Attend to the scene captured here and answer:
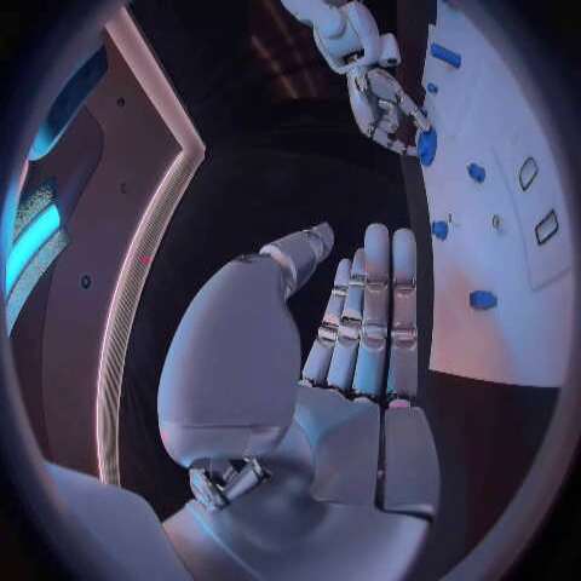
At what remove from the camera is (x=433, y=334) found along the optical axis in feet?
0.599

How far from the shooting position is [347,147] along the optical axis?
0.765 m

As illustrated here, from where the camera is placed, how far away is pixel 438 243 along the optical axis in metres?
0.192

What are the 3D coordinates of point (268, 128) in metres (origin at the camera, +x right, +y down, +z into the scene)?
(-0.201, -0.994, 1.013)

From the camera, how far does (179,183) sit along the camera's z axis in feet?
4.703

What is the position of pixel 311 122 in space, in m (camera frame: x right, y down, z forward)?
(0.120, -0.915, 0.887)

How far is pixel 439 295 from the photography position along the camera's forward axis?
180 millimetres

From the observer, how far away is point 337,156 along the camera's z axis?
30.58 inches

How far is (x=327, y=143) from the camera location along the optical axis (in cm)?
81.5

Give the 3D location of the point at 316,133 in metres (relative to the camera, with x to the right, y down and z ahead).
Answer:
(0.143, -0.803, 0.857)

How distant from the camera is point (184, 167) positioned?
1.410 m

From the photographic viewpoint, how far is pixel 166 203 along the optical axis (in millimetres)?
1440
